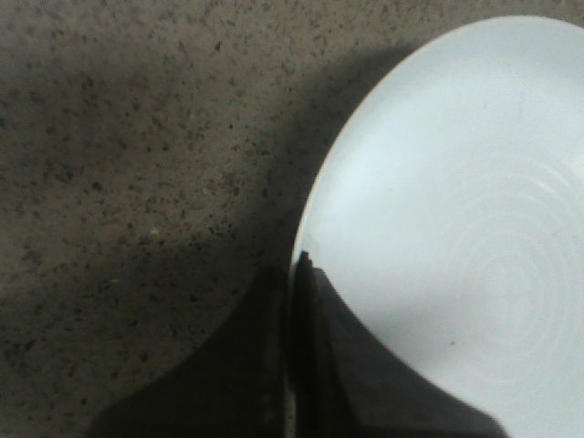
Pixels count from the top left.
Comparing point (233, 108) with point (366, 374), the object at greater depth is point (233, 108).
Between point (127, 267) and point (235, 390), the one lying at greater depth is point (127, 267).
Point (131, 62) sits 14.2 cm from the camera.
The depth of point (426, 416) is 6.0 cm.
